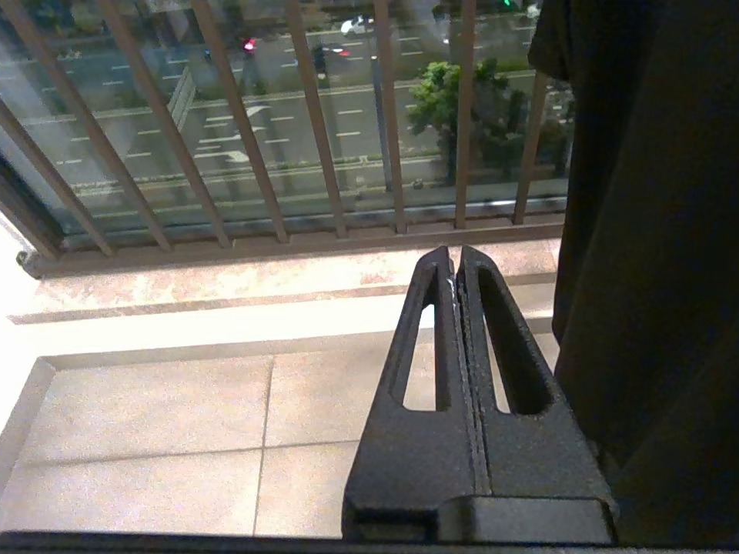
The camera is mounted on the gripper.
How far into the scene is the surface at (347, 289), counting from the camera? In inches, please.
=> It's roughly 41.5 inches from the lens.
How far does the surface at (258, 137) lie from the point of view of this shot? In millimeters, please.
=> 914 millimeters.
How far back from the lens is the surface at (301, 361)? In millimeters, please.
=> 1258 millimeters or so.
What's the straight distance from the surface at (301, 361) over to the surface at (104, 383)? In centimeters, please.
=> The distance is about 48.5 centimeters.
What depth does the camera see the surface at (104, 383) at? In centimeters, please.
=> 128.6 centimeters from the camera.
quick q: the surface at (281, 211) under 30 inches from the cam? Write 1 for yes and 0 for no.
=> 0
